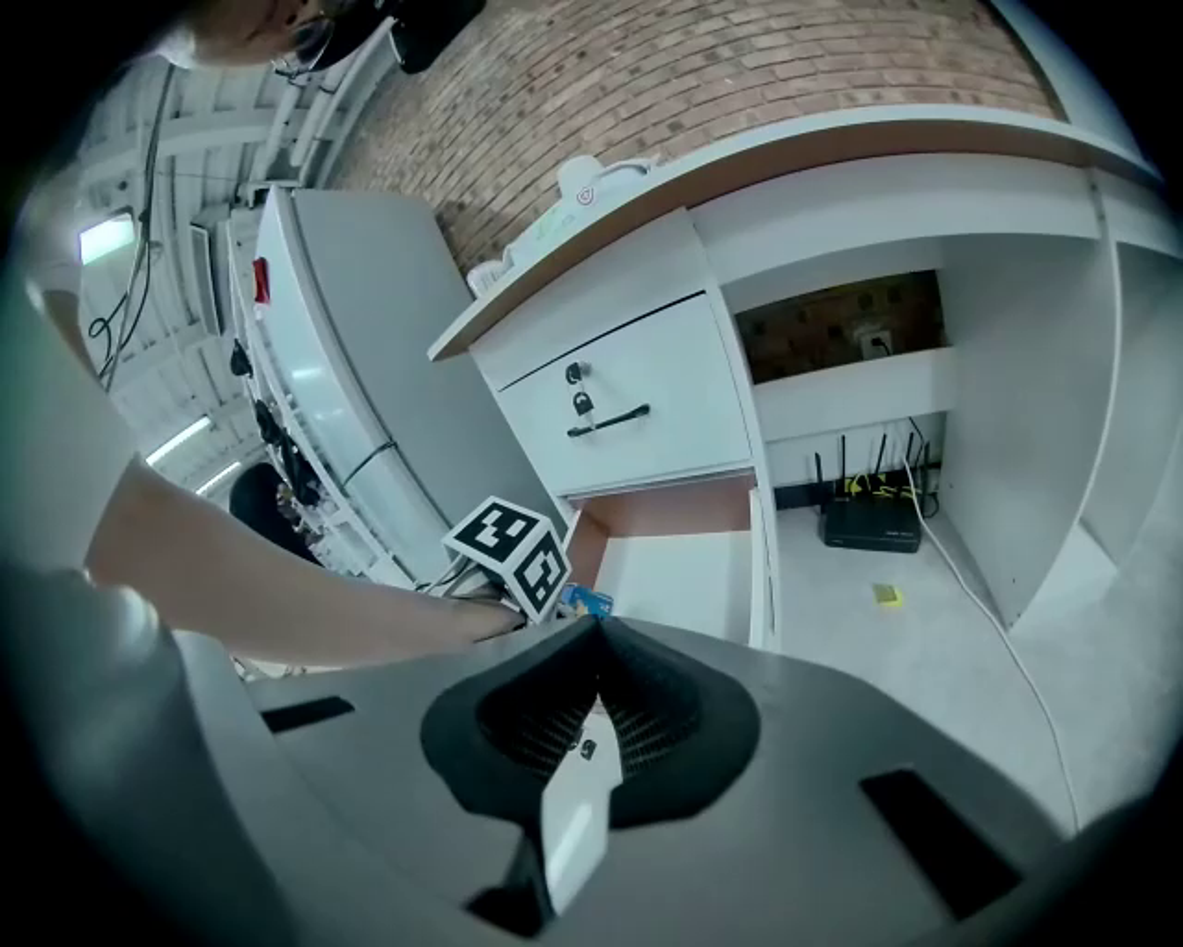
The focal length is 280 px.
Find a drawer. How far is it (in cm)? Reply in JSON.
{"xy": [658, 372], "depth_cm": 28.4}
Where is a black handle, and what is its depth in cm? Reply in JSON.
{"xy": [638, 413], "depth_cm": 30.5}
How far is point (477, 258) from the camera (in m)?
0.851
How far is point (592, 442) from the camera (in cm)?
37.0
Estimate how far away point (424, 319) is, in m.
0.713
